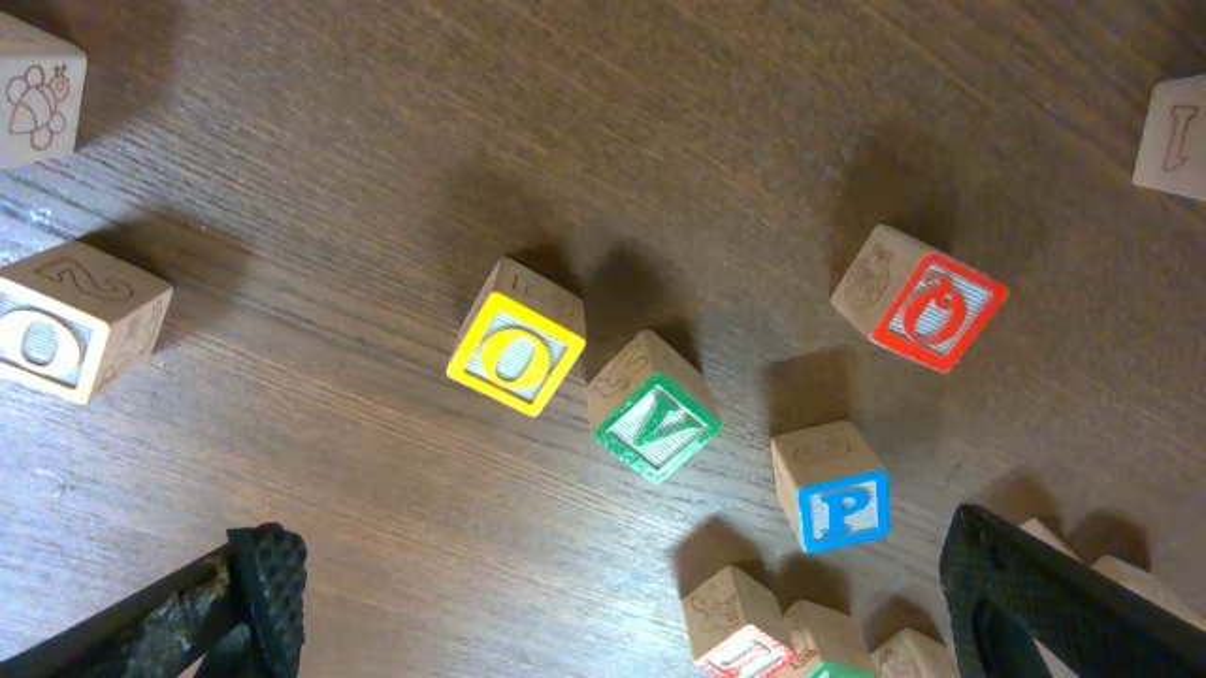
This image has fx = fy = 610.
[request] Starting a slow downward pan at the top of the picture, which would a viewer see before the other: the pale block at (81, 302) or the blue-faced cube at (831, 477)?
[reply] the pale block
[request] In a photo editor, should I drag the pale block at (81, 302) left or right to bring it horizontally closer to the yellow cube at (521, 341)?
[reply] right
[request] If a robot asked for the item further right, in the camera's view, chose wrongly, which did it take, the yellow cube at (521, 341) or the pale block at (81, 302)?
[reply] the pale block
